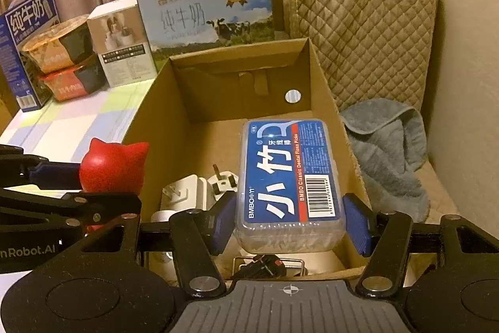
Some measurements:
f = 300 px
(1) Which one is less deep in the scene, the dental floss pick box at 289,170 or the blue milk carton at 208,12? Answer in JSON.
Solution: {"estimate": "dental floss pick box"}
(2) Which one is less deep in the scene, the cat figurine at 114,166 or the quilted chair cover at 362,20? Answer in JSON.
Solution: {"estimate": "cat figurine"}
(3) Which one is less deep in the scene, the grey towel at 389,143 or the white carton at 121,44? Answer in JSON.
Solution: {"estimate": "white carton"}
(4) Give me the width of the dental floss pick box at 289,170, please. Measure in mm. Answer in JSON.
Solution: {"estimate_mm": 47}
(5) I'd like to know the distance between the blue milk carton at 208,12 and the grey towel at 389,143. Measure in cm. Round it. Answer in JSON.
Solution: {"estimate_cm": 53}
